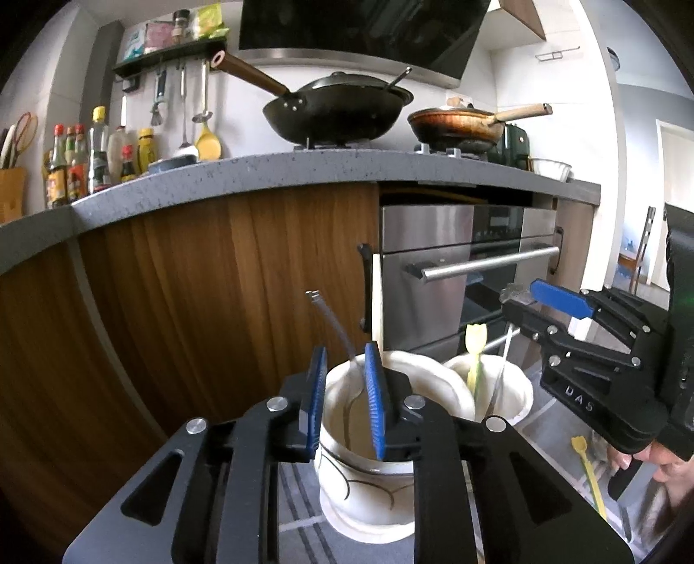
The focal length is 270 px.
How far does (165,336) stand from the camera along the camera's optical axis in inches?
13.24

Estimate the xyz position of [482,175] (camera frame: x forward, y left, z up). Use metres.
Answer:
(0.406, -0.243, 0.200)

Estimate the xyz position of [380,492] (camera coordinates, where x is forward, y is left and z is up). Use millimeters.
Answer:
(101, -16, -100)

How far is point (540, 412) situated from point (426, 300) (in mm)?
296

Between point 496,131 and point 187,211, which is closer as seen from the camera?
point 187,211

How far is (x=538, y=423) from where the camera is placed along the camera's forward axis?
0.780ft

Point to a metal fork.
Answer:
(335,329)

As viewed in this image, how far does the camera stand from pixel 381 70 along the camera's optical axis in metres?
0.771

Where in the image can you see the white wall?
[563,108]

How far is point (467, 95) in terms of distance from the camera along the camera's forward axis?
0.945 metres

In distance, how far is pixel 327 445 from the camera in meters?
0.107

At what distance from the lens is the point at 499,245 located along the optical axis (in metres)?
0.526

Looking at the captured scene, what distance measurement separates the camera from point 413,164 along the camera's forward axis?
353mm

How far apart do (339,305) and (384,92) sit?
0.459 m

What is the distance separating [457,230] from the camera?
1.520 ft

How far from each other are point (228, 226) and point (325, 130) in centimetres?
35.7

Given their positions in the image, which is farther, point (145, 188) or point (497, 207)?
point (497, 207)

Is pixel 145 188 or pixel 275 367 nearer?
pixel 145 188

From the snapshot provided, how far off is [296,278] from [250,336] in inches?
4.65
